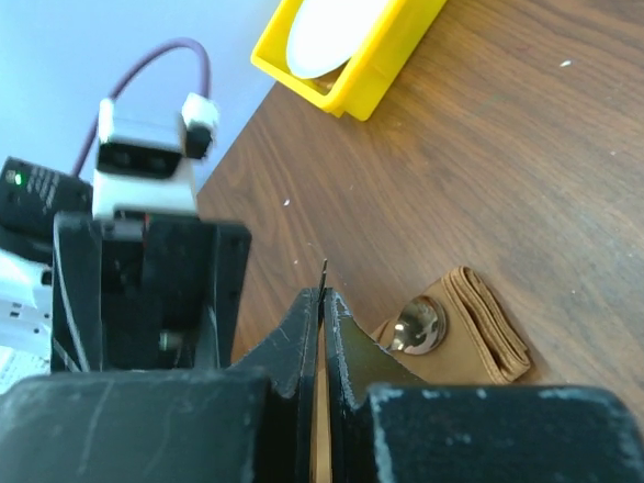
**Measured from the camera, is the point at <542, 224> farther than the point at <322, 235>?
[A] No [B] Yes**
A

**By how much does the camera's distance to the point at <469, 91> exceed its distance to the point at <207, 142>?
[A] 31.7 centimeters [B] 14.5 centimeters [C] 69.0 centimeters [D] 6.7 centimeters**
B

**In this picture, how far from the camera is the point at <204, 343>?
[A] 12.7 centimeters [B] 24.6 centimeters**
B

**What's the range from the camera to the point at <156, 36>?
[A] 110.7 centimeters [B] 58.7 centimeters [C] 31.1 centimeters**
B

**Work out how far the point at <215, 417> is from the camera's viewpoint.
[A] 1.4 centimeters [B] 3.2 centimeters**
B

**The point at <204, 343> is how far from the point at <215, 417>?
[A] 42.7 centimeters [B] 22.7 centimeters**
B

